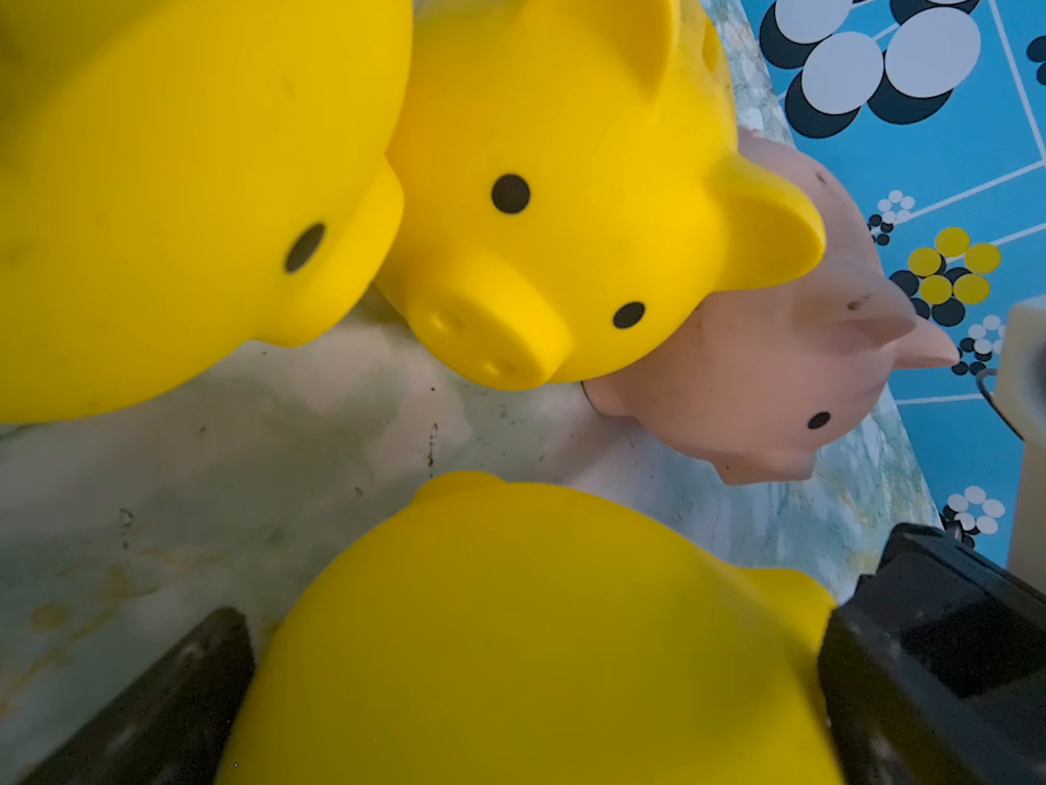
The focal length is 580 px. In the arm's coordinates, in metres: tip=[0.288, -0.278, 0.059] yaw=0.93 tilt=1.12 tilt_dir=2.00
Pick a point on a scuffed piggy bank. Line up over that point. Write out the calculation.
Scuffed piggy bank: at (629, 647)
Spot straight below the gripper: (521, 642)
Gap right in the picture ~ -0.005 m, ignoring height (the point only appears right of the landing spot because of the viewpoint)
Gap up in the picture ~ 0.000 m
Picture right, in the arm's axes = (cos(yaw), sin(yaw)) = (cos(0.93), sin(0.93)) = (0.598, 0.802)
Picture up, in the arm's axes = (-sin(yaw), cos(yaw)) = (-0.802, 0.598)
Move = gap right * picture right + gap up * picture up = -0.005 * (0.598, 0.802) + 0.000 * (-0.802, 0.598) = (-0.003, -0.004) m
New position = tip + move = (0.288, -0.278) + (-0.003, -0.004) = (0.285, -0.282) m
Length of the move = sqrt((-0.003)**2 + (-0.004)**2) = 0.005 m
Lined up already (within 0.02 m)? 0.005 < 0.02, so yes
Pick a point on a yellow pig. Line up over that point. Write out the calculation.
Yellow pig: at (35, 62)
Spot straight below the gripper: (521, 642)
Gap right in the picture ~ -0.080 m
Gap up in the picture ~ 0.042 m
Picture right, in the arm's axes = (cos(yaw), sin(yaw)) = (cos(0.93), sin(0.93)) = (0.598, 0.802)
Picture up, in the arm's axes = (-sin(yaw), cos(yaw)) = (-0.802, 0.598)
Move = gap right * picture right + gap up * picture up = -0.080 * (0.598, 0.802) + 0.042 * (-0.802, 0.598) = (-0.082, -0.039) m
New position = tip + move = (0.288, -0.278) + (-0.082, -0.039) = (0.206, -0.317) m
Length of the move = sqrt((-0.082)**2 + (-0.039)**2) = 0.091 m
Lined up already (within 0.02 m)? 0.091 >= 0.02, so no
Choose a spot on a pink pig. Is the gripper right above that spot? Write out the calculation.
Pink pig: at (762, 379)
Spot straight below the gripper: (521, 642)
Gap right in the picture ~ 0.099 m
Gap up in the picture ~ 0.065 m
Picture right, in the arm's axes = (cos(yaw), sin(yaw)) = (cos(0.93), sin(0.93)) = (0.598, 0.802)
Picture up, in the arm's axes = (-sin(yaw), cos(yaw)) = (-0.802, 0.598)
Move = gap right * picture right + gap up * picture up = 0.099 * (0.598, 0.802) + 0.065 * (-0.802, 0.598) = (0.007, 0.118) m
New position = tip + move = (0.288, -0.278) + (0.007, 0.118) = (0.295, -0.160) m
Length of the move = sqrt(0.007**2 + 0.118**2) = 0.118 m
Lined up (within 0.02 m)? 0.118 >= 0.02, so no
